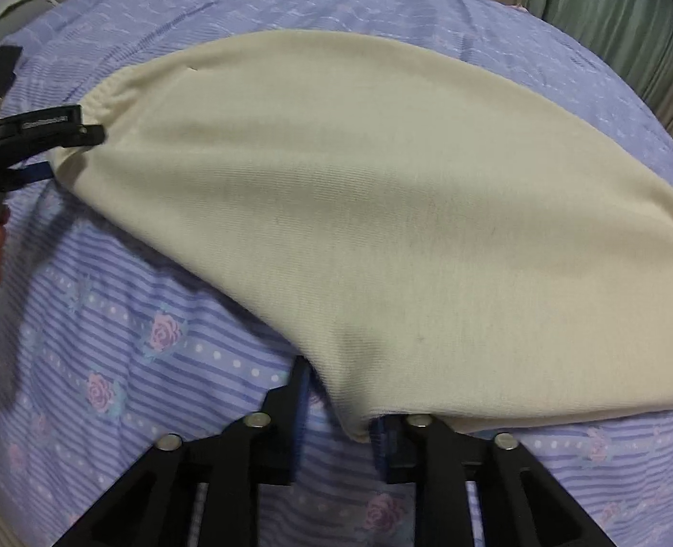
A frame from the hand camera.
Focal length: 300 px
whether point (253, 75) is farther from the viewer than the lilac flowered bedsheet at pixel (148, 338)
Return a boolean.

true

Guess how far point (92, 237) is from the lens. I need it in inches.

6.3in

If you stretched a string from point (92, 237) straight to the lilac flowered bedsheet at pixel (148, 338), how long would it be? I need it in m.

0.101m

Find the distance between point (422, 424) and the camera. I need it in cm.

7.7cm

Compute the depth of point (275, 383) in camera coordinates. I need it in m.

0.120m

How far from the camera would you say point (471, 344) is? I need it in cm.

10.1cm

